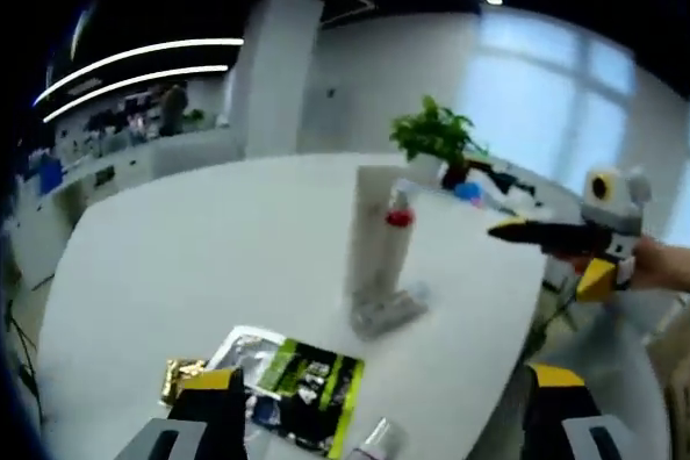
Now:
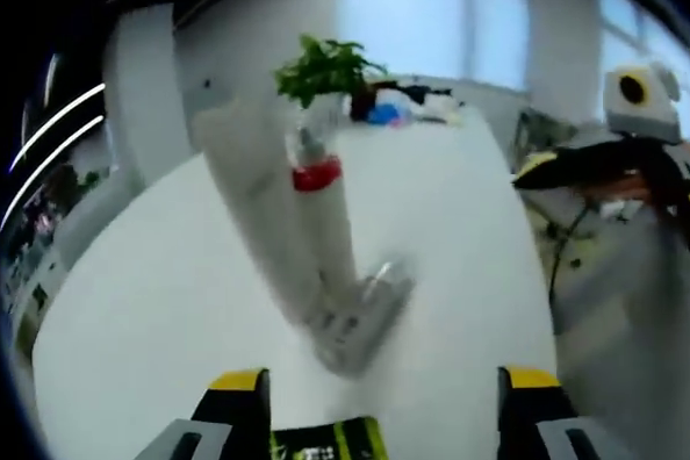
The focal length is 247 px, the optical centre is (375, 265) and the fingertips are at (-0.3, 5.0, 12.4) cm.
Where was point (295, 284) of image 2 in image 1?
[364, 268]
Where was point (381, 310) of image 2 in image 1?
[402, 312]
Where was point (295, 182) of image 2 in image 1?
[387, 217]
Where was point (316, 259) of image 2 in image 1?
[381, 264]
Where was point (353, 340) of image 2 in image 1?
[378, 317]
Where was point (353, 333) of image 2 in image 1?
[379, 313]
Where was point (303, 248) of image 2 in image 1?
[377, 252]
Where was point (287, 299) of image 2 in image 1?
[355, 274]
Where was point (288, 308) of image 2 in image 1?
[352, 280]
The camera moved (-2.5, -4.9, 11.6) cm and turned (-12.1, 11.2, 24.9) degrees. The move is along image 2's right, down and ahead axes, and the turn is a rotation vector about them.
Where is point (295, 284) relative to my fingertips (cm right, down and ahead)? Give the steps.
Match in image 1: (364, 268)
Lens distortion: small
Without the rotation = (364, 268) rotated by (12.1, -11.2, -24.9) degrees = (306, 231)
Disparity in y = 231 - 284 = -53 px
Pixels from centre = 231 - 265 = -34 px
Depth = (focal length · move down - pixels from centre · move ahead) / disparity = (247 · (-4.9) - (-34) · 11.6) / (-53) = (-1210.3 - (-394.4)) / (-53) = -815.9 / (-53) = 15.4 cm
Right of the camera ≈ -5.2 cm
Down from the camera ≈ 1.2 cm
From the fingertips = (right, down, depth) - fingertips = (-5.2, 1.2, 15.4) - (-0.3, 5.0, 12.4) = (-4.9, -3.8, 3.0) cm
Between the fingers? no
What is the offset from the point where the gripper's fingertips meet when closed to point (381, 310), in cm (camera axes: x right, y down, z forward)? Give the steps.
Match in image 1: (402, 312)
Lens distortion: small
Without the rotation = (402, 312) rotated by (12.1, -11.2, -24.9) degrees = (361, 256)
Disparity in y = 256 - 310 = -54 px
Pixels from centre = 256 - 265 = -9 px
Depth = (focal length · move down - pixels from centre · move ahead) / disparity = (247 · (-4.9) - (-9) · 11.6) / (-54) = (-1210.3 - (-104.4)) / (-54) = -1105.9 / (-54) = 20.5 cm
Right of the camera = (x - centre x) · depth / focal length = (381 - 375) · 20.5 / 247 = 0.5 cm
Down from the camera = (y - centre y) · depth / focal length = (310 - 265) · 20.5 / 247 = 3.7 cm
From the fingertips = (right, down, depth) - fingertips = (0.5, 3.7, 20.5) - (-0.3, 5.0, 12.4) = (0.8, -1.3, 8.1) cm
Between the fingers? no
